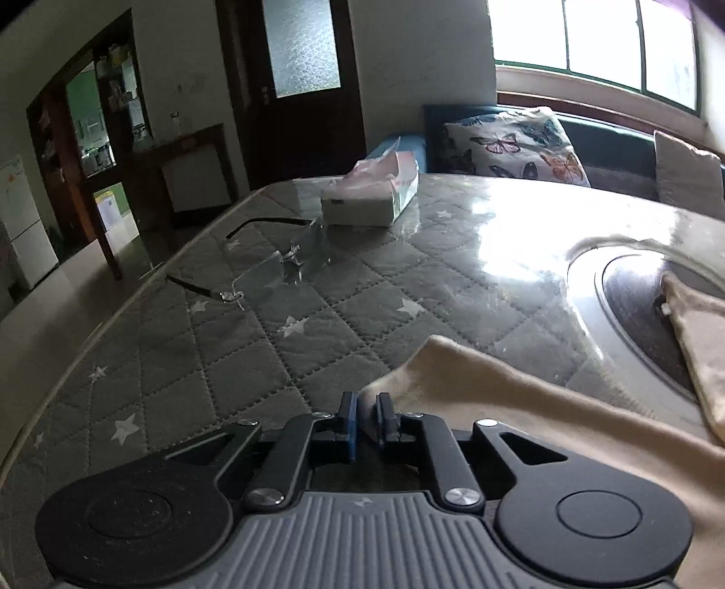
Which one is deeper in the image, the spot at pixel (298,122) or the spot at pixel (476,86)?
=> The spot at pixel (298,122).
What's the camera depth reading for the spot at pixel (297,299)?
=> It's 0.9 feet away.
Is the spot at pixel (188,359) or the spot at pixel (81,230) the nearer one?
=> Closer: the spot at pixel (188,359)
